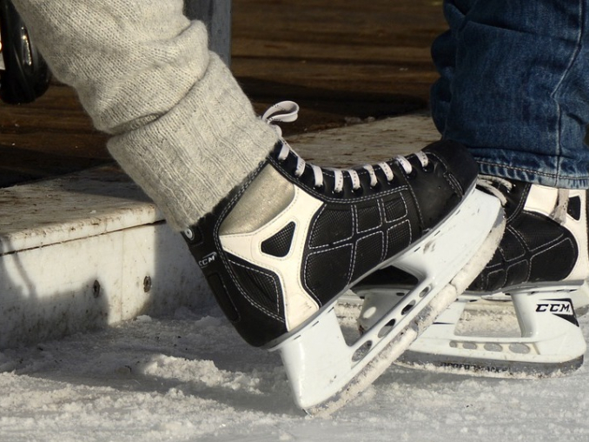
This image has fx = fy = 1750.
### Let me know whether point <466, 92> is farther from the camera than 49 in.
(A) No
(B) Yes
(B) Yes

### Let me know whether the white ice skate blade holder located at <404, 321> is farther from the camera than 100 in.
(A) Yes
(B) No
(B) No

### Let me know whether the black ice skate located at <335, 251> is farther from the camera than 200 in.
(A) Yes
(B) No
(B) No

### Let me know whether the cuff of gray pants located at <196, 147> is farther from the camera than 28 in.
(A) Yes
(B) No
(A) Yes

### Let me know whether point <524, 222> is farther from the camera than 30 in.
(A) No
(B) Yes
(B) Yes

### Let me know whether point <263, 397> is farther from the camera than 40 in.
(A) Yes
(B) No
(A) Yes

